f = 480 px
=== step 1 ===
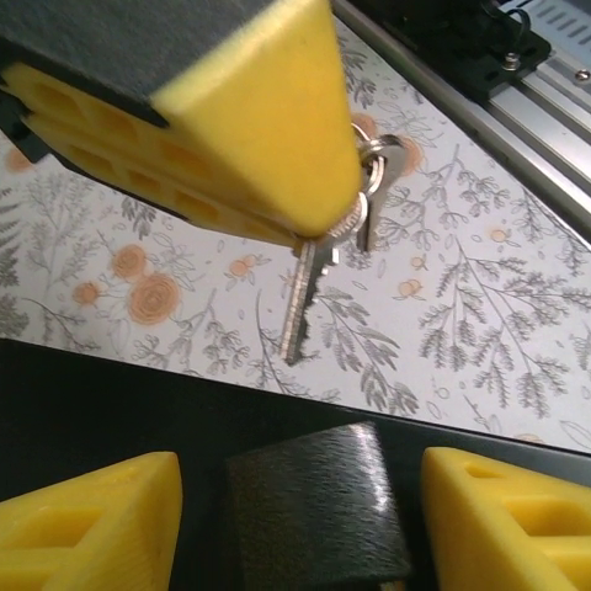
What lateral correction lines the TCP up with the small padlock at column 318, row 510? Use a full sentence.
The arm's lateral step to align the jaws with the small padlock at column 318, row 510 is 0.003 meters to the right.
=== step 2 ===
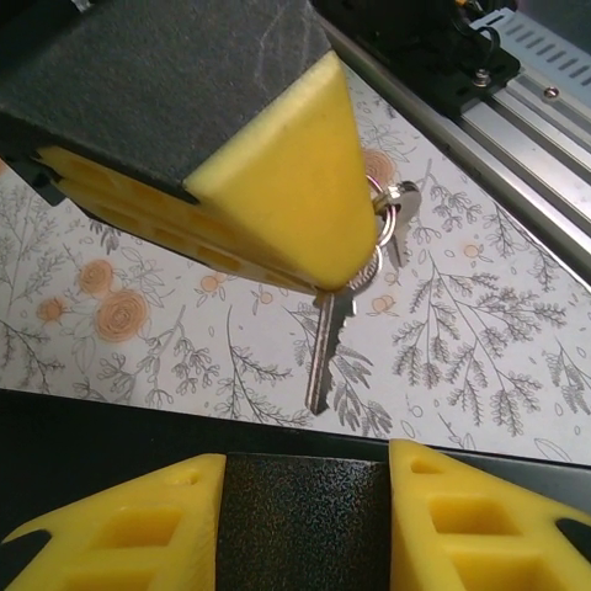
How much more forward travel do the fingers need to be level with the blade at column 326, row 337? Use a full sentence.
The along-axis distance from the fingertips to the blade at column 326, row 337 works out to 0.012 meters.
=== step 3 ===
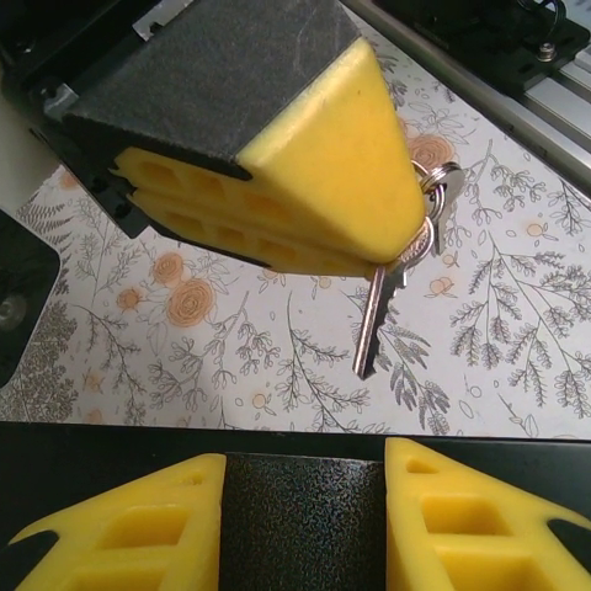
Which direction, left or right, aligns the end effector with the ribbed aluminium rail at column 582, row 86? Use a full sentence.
Horizontally, the ribbed aluminium rail at column 582, row 86 is offset from the gripper to the right.
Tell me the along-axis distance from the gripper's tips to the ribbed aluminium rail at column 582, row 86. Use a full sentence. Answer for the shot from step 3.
The approach-axis offset between the TCP and the ribbed aluminium rail at column 582, row 86 is 0.295 meters.
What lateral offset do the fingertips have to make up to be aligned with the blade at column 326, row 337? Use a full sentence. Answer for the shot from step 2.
The lateral move that lines the hand up with the blade at column 326, row 337 is 0.005 meters to the right.
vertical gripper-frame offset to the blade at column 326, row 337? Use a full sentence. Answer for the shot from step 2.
The vertical component of the blade at column 326, row 337's offset from the gripper axis, in the wrist image, is 0.023 meters up.
